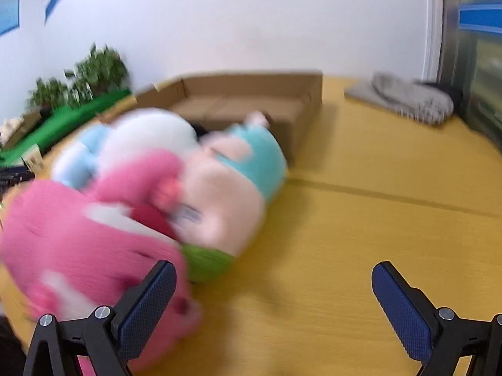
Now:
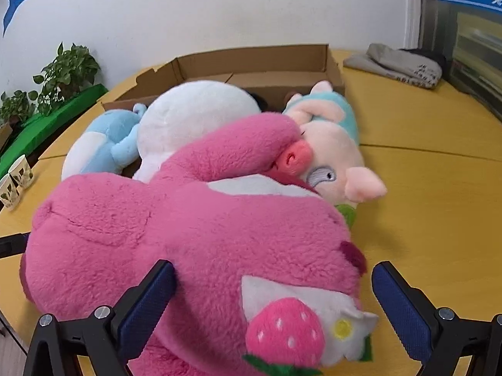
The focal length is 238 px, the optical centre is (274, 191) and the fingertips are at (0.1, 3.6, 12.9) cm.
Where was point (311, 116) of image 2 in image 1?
[212, 155]
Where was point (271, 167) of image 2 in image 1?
[146, 200]
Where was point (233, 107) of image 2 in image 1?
[161, 138]
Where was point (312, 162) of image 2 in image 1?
[181, 201]
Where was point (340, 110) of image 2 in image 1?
[246, 150]
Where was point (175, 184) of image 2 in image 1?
[86, 201]
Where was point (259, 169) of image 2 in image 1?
[137, 200]
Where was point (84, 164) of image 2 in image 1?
[63, 169]
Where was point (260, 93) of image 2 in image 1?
[205, 124]
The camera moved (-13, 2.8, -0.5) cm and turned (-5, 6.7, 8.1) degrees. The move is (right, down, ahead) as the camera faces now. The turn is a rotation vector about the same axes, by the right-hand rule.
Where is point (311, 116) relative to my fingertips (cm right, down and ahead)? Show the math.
Match in image 1: (212, 155)
Lens distortion: small
With the camera's turn undone = (212, 155) rotated by (5, -6.7, -8.1) degrees = (174, 143)
Parallax in x = 174 - 311 = -137 px
Pixels from centre = 174 - 274 = -100 px
Depth = (focal length × move right - pixels from centre × move ahead) / parallax = (238 × (-13) - (-100) × (-0.5)) / (-137) = (-3094 - 50) / (-137) = -3144 / (-137) = 22.9 cm
Right of the camera ≈ 3.6 cm
Down from the camera ≈ -7.6 cm
Offset = (right, down, depth) - fingertips = (3.6, -7.6, 22.9) - (0.1, 3.6, 12.9) = (3.5, -11.2, 10.0) cm
Would closing now pinch that exact spot? no
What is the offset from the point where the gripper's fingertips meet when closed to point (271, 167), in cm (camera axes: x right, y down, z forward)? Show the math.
Match in image 1: (146, 200)
Lens distortion: too large to triangulate
Estimated depth ≈ 17.7 cm
Right of the camera = (x - centre x) × depth / focal length = (271 - 274) × 17.7 / 238 = -0.2 cm
Down from the camera = (y - centre y) × depth / focal length = (167 - 191) × 17.7 / 238 = -1.8 cm
Offset = (right, down, depth) - fingertips = (-0.2, -1.8, 17.7) - (0.1, 3.6, 12.9) = (-0.3, -5.4, 4.8) cm
Would closing now pinch that exact spot? no
